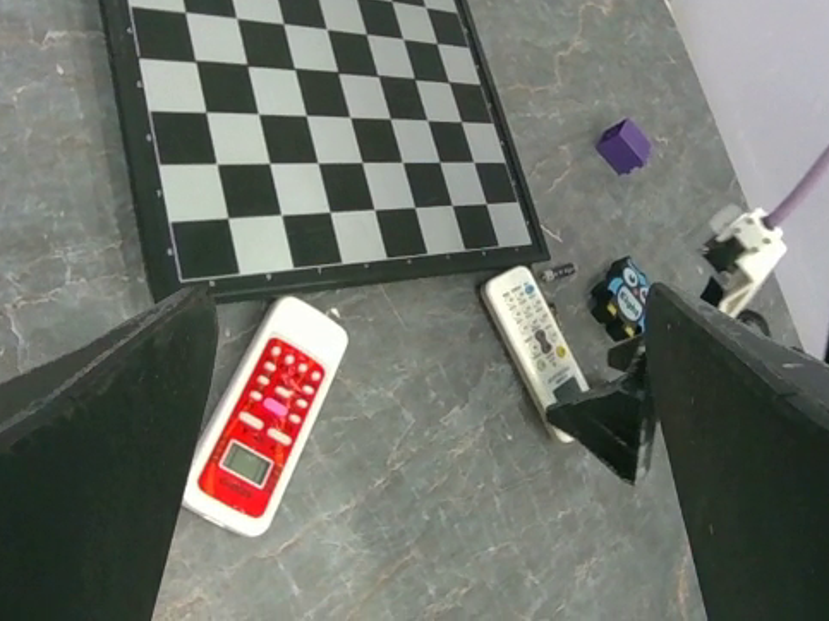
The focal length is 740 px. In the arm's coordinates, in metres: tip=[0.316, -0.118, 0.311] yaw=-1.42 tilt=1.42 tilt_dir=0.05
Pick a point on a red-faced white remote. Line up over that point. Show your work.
Red-faced white remote: pixel (246, 457)
Spot straight below the gripper: (88, 495)
Gap right in the image ≈ 0.073 m
Gap up in the image ≈ 0.023 m
Image right, in the arm's axes = (cos(yaw), sin(yaw)) = (cos(-1.42), sin(-1.42)) = (0.150, -0.989)
Image up, in the arm's axes = (-sin(yaw), cos(yaw)) = (0.989, 0.150)
Move = gap right × image right + gap up × image up = 0.073 × (0.150, -0.989) + 0.023 × (0.989, 0.150) = (0.034, -0.069) m
Target = tip + move = (0.316, -0.118) + (0.034, -0.069) = (0.350, -0.187) m
Length of the move = √(0.034² + (-0.069)²) = 0.077 m
Lined up to begin with (within 0.02 m)? 0.077 ≥ 0.02, so no
